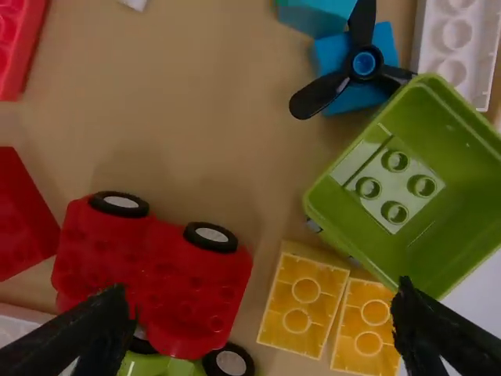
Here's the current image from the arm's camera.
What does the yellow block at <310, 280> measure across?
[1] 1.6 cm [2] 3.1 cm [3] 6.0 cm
2
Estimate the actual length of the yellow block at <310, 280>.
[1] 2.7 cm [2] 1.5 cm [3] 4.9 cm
3
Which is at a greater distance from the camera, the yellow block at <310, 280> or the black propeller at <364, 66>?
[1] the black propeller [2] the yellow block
2
